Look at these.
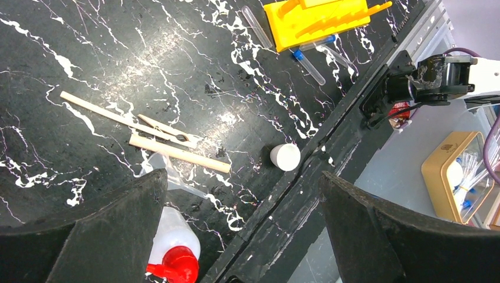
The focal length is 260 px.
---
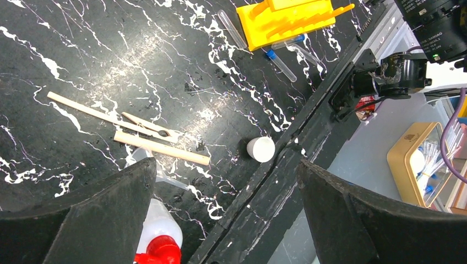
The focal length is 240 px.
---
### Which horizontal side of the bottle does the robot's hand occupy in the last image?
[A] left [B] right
B

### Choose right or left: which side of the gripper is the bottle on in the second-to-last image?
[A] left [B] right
A

